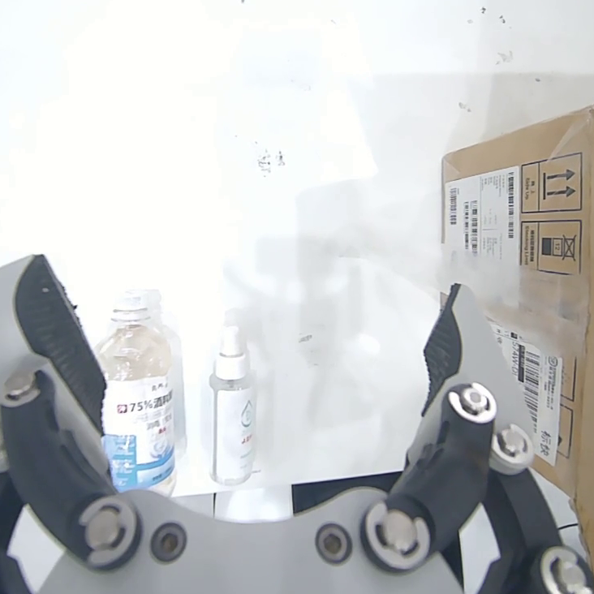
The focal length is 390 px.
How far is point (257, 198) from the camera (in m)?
0.350
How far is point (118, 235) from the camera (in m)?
0.344
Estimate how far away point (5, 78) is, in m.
0.324
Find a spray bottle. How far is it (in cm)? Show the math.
Location: (234, 417)
Opposite edges: (230, 311), (235, 485)
Apparent size = sqrt((235 - 230)^2 + (485 - 311)^2) = 174 px
True size: about 15.3 cm
Distance from the camera = focal length * true size / apparent size = 390 * 15.3 / 174 = 34.3 cm
